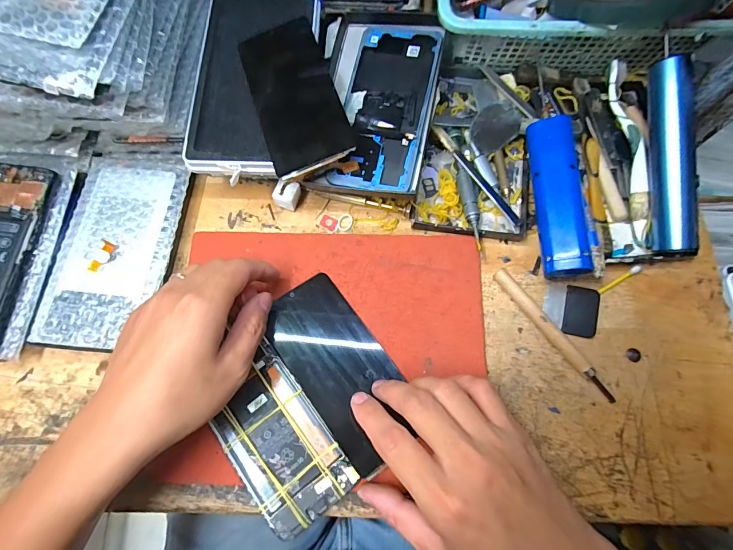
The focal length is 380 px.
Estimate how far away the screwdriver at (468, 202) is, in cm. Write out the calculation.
Edges: (460, 163), (481, 258)
Real size across the view: about 8.3 cm
Apparent size = sqrt((481 - 460)^2 + (258 - 163)^2) = 97 px
Distance from the camera = focal length * real size / apparent size = 380 * 8.3 / 97 = 32.5 cm
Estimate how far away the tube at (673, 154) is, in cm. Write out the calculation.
Edges: (670, 55), (675, 255)
Real size across the view: about 15.7 cm
Apparent size = sqrt((675 - 670)^2 + (255 - 55)^2) = 200 px
Distance from the camera = focal length * real size / apparent size = 380 * 15.7 / 200 = 29.8 cm
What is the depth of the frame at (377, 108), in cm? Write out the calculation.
Edges: (391, 23), (368, 191)
Real size across the view: about 14.6 cm
Apparent size = sqrt((391 - 368)^2 + (191 - 23)^2) = 170 px
Distance from the camera = focal length * real size / apparent size = 380 * 14.6 / 170 = 32.6 cm
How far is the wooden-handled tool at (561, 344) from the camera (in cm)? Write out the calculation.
Edges: (496, 271), (615, 402)
Real size across the view: about 13.8 cm
Apparent size = sqrt((615 - 496)^2 + (402 - 271)^2) = 177 px
Distance from the camera = focal length * real size / apparent size = 380 * 13.8 / 177 = 29.6 cm
